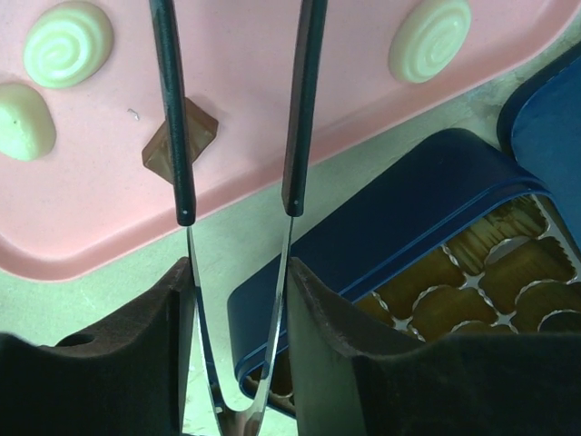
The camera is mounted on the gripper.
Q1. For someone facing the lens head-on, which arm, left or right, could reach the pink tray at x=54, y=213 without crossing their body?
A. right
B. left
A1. A

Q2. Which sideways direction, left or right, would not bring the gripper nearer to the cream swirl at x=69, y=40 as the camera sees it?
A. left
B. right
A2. B

